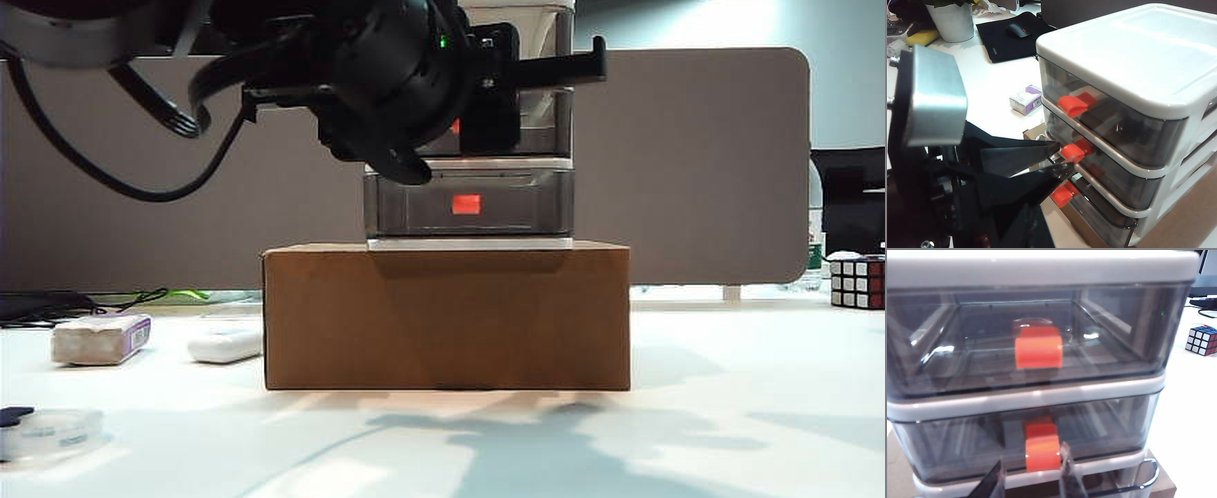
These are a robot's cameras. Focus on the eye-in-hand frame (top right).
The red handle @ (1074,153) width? 1.8 cm.
